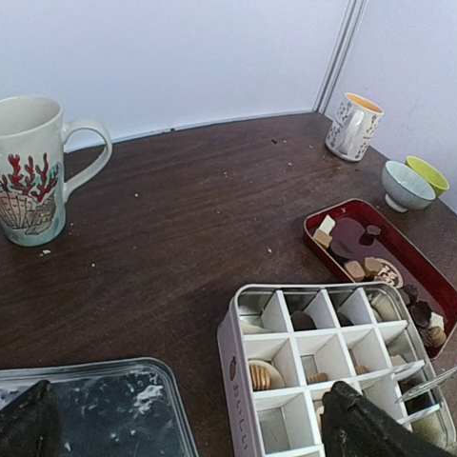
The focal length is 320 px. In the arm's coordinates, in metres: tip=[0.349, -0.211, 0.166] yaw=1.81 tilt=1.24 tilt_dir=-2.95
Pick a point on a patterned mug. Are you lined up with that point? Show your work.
Patterned mug: at (18, 135)
Going straight down, the gripper lands: below the image
Error right in the image ≈ -0.138 m
Error up in the image ≈ 0.182 m
Image right, in the arm's axes = (cos(yaw), sin(yaw)) = (cos(1.81), sin(1.81)) = (-0.237, 0.972)
Image up, in the arm's axes = (-sin(yaw), cos(yaw)) = (-0.972, -0.237)
Move = error right × image right + error up × image up = -0.138 × (-0.237, 0.972) + 0.182 × (-0.972, -0.237) = (-0.144, -0.177) m
New position = tip + move = (0.349, -0.211) + (-0.144, -0.177) = (0.205, -0.388) m
Length of the move = √((-0.144)² + (-0.177)²) = 0.228 m
Lined up (within 0.02 m)? 0.228 ≥ 0.02, so no
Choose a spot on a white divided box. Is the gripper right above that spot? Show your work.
White divided box: at (273, 424)
Going straight down, the gripper lands: below the image
Error right in the image ≈ 0.088 m
Error up in the image ≈ 0.029 m
Image right, in the arm's axes = (cos(yaw), sin(yaw)) = (cos(1.81), sin(1.81)) = (-0.237, 0.972)
Image up, in the arm's axes = (-sin(yaw), cos(yaw)) = (-0.972, -0.237)
Move = error right × image right + error up × image up = 0.088 × (-0.237, 0.972) + 0.029 × (-0.972, -0.237) = (-0.049, 0.079) m
New position = tip + move = (0.349, -0.211) + (-0.049, 0.079) = (0.300, -0.132) m
Length of the move = √((-0.049)² + 0.079²) = 0.093 m
Lined up (within 0.02 m)? 0.093 ≥ 0.02, so no
